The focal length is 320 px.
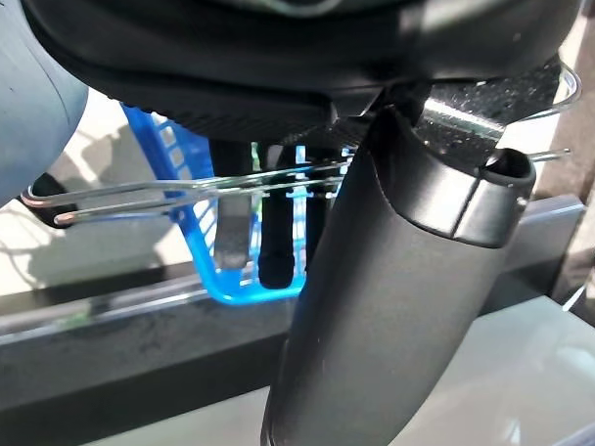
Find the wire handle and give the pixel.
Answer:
(185, 183)

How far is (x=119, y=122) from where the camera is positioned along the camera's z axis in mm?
542

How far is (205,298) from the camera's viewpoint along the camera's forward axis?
0.59m

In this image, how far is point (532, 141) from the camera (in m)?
0.80

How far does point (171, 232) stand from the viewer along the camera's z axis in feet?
2.12
